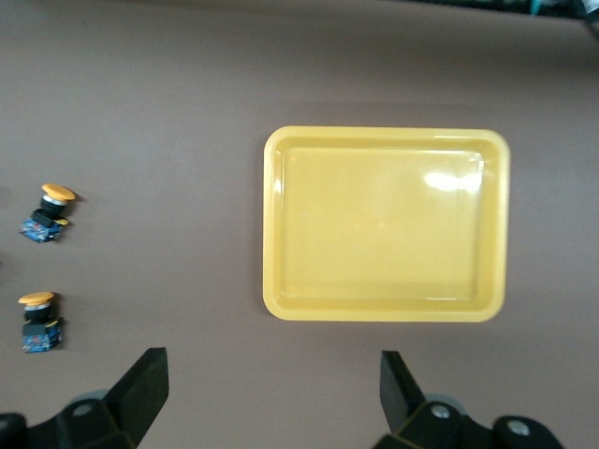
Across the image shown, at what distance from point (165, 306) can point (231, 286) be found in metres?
0.10

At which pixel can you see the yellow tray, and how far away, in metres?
(386, 134), 0.491 metres

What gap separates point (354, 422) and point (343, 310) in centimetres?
17.9

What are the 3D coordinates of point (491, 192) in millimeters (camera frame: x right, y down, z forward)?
(267, -47, 506)

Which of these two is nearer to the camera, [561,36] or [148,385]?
[148,385]

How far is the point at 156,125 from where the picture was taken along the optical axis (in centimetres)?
51.8

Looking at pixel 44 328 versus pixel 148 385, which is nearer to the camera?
pixel 148 385

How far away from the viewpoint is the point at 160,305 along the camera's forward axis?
529mm

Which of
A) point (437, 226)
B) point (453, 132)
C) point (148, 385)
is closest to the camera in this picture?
point (148, 385)

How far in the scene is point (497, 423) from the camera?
9.9 cm

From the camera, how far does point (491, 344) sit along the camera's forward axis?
0.53 meters

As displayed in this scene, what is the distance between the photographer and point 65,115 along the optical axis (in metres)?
0.52

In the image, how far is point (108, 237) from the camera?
1.723ft

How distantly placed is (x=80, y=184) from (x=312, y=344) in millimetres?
410

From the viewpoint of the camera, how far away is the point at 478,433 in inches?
4.01

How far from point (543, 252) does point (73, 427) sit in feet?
1.95

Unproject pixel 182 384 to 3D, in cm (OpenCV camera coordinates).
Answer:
(-17.6, 23.6, 53.3)

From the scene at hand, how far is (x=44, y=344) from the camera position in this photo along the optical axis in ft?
1.65
